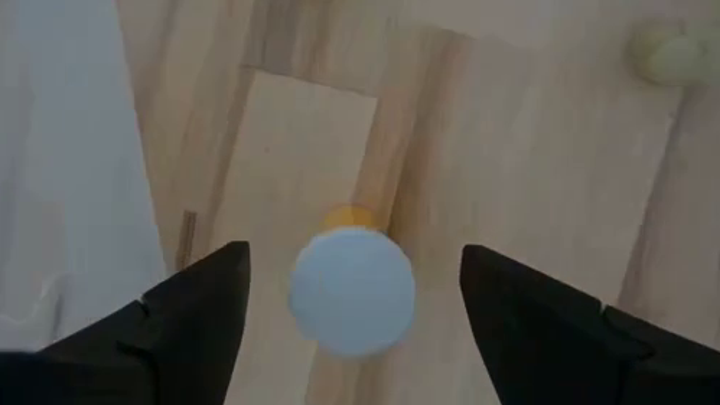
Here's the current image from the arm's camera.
Operator: Please tell me the depth of the white cap at [352, 290] as seen from the camera. Measure in cm. A rough figure will do.
Robot: 10 cm
Operator: How far off is the spot at [527, 286] from whoever took this picture in cm? A rough figure will do.
Robot: 8 cm
Operator: Of the spot at [69, 195] and the spot at [231, 286], which sits deeper in the scene?
Robot: the spot at [69, 195]
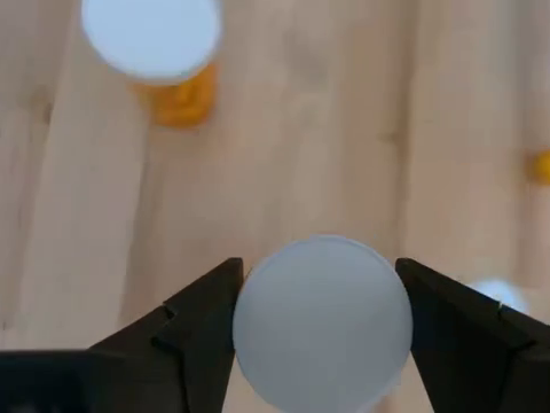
Operator: Please tell me the depth of the spot at [254, 53] as seen from the camera. Measure in cm. A rough figure will do.
Robot: 19 cm
Operator: How far off is the spot at [452, 71] from whoever took this picture in cm? A rough figure will do.
Robot: 21 cm
Operator: Of the spot at [478, 80] and the white cap at [323, 321], which sits deeper in the scene?
Robot: the spot at [478, 80]
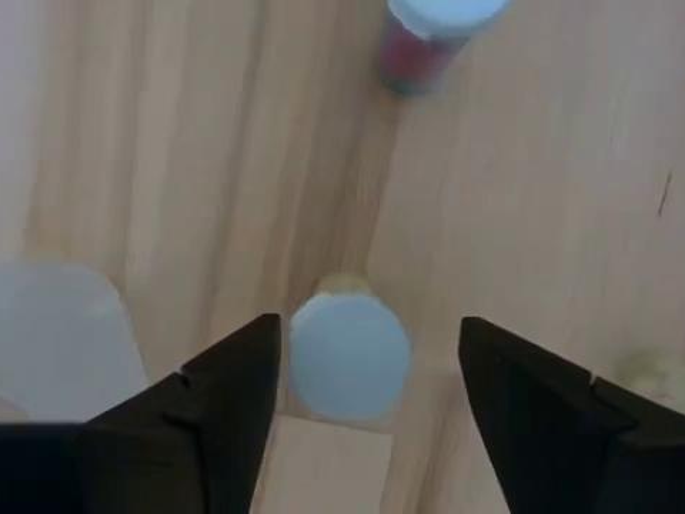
Operator: Please tell me the depth of the spot at [104, 274] as seen from the camera. Measure in cm. A rough figure will do.
Robot: 16 cm
Operator: How far off is the spot at [107, 283] from whoever took this picture in cm? A rough figure will do.
Robot: 16 cm
Operator: Of the tabletop at [562, 214] and the slim white-capped bottle at [351, 356], which sits deeper in the scene?
Robot: the tabletop
